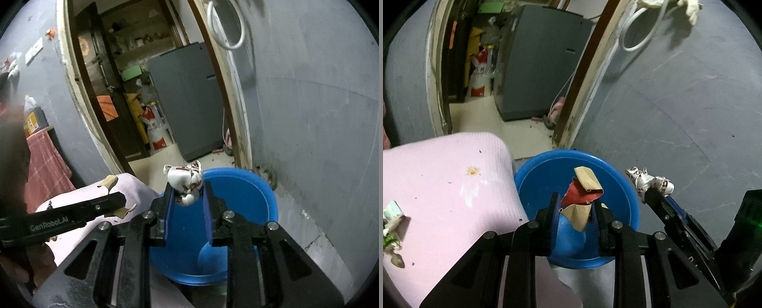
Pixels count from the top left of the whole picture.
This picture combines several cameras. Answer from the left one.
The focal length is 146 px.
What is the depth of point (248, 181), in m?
0.288
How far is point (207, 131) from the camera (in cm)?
110.6
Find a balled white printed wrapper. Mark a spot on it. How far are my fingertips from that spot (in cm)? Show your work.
Where the fingertips would meet: pixel (187, 190), depth ≈ 12.9 cm
Balled white printed wrapper: pixel (186, 184), depth ≈ 10.5 cm
Ahead = object depth - fingertip depth = 10.5 - 12.9 = -2.4 cm
Right of the fingertips ≈ -0.1 cm
Down from the fingertips ≈ -1.1 cm
Total distance = √(ahead² + right² + down²) = √((-2.4)² + (-0.1)² + (-1.1)²) = 2.6 cm
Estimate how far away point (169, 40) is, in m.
1.469
